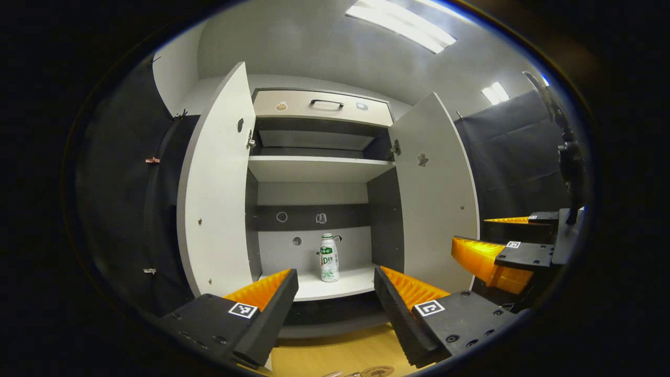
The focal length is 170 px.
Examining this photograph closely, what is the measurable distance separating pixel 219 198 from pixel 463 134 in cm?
113.9

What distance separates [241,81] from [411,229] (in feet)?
2.084

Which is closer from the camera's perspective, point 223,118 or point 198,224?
point 198,224

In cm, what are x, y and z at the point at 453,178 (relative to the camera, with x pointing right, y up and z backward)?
(27.4, 3.2, -31.6)

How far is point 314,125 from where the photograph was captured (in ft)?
1.804

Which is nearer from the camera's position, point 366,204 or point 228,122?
point 228,122

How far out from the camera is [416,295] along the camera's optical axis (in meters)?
0.085

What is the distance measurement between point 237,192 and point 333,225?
1.497ft

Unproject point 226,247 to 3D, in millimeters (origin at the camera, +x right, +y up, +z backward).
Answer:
(-199, -120, -247)

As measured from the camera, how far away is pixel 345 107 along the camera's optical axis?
0.541 metres

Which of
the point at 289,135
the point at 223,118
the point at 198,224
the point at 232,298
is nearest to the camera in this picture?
the point at 232,298

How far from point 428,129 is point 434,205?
233 mm

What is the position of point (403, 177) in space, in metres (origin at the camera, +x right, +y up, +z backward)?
(0.221, 0.046, -0.504)

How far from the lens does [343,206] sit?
0.735 meters

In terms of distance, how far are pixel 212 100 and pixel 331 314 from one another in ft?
2.708

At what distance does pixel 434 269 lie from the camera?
34.1 centimetres

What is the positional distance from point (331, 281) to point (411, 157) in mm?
539

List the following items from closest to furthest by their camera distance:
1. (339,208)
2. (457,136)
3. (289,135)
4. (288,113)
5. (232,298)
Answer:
(232,298), (457,136), (288,113), (289,135), (339,208)

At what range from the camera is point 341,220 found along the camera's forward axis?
2.355ft

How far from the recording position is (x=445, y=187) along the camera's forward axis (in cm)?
34.0

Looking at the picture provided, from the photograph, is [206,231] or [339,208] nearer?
[206,231]

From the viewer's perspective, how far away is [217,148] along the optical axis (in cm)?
22.5

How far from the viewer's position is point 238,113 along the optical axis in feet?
0.959
